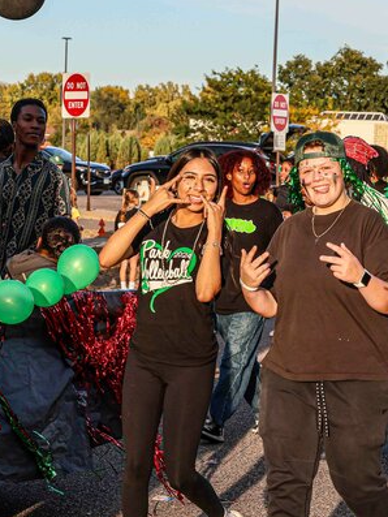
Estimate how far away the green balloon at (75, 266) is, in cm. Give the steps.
Endpoints: (78, 243), (78, 290)
Actual span: about 19.7 cm
Span in the image = 290 - 243 = 47 px
Focal length: about 1390 px
Distance = focal length * actual span / span in the image = 1390 * 19.7 / 47 = 582.6 cm
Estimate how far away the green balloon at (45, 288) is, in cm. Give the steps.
Endpoints: (25, 284), (64, 284)
Actual span: about 16.0 cm
Span in the image = 64 - 25 = 39 px
Distance = focal length * actual span / span in the image = 1390 * 16.0 / 39 = 570.3 cm
